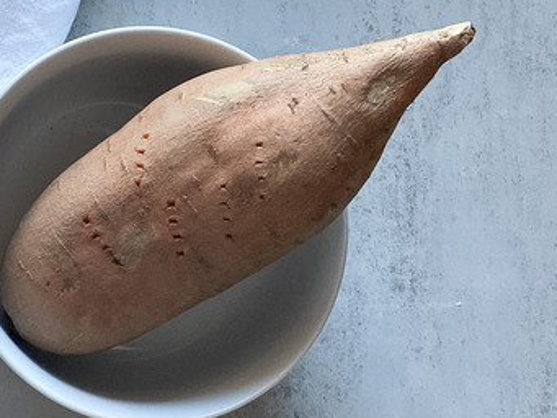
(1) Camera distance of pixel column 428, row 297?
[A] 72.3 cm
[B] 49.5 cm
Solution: A
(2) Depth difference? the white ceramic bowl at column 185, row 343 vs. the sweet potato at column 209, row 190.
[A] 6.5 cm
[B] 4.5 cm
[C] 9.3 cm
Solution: C
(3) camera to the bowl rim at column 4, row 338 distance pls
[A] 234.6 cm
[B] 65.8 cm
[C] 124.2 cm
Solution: B
